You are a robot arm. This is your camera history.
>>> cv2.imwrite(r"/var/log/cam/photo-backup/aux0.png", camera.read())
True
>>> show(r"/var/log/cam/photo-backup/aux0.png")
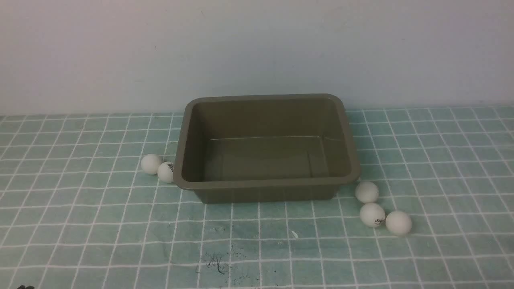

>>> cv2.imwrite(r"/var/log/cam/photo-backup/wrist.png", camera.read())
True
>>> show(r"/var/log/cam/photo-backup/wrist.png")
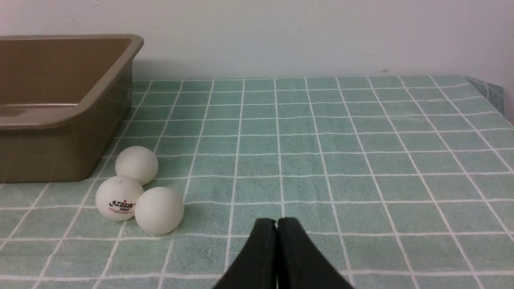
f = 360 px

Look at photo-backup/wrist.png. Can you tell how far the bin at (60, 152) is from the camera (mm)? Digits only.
342

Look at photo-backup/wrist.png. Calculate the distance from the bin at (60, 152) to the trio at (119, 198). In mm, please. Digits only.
84

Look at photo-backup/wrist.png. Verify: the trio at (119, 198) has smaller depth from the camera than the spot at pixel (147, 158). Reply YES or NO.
YES

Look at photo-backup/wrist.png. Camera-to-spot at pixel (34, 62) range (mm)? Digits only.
482

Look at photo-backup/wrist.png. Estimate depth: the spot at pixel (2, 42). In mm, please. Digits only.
470

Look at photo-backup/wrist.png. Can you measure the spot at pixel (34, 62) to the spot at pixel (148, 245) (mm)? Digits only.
334

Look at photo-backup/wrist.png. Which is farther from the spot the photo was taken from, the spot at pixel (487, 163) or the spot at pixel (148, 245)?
spot at pixel (487, 163)

